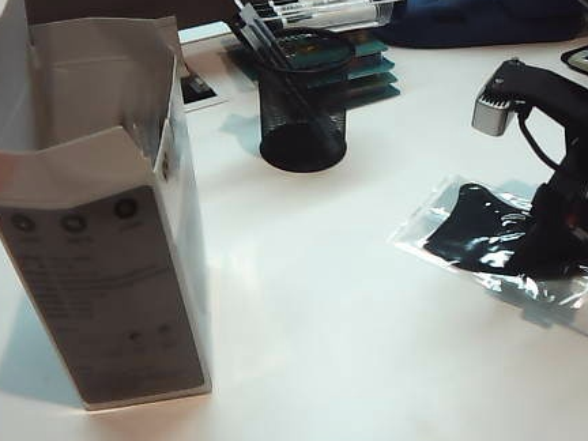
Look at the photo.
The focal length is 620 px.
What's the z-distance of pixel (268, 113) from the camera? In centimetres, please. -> approx. 57.3cm
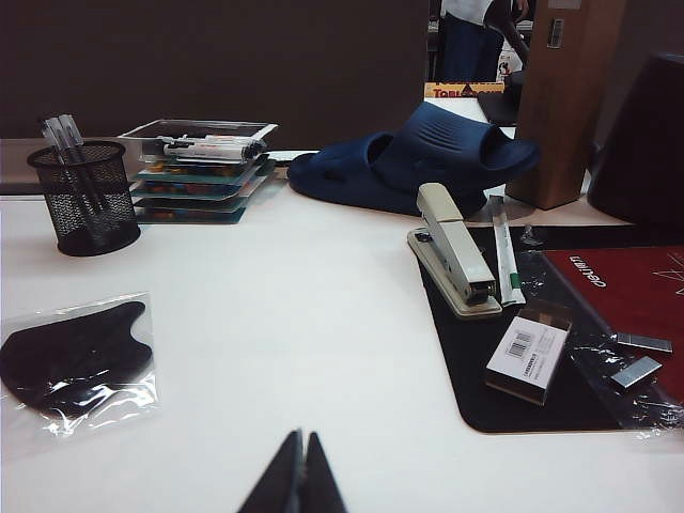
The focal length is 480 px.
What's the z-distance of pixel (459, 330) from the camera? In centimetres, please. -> approx. 38.3cm
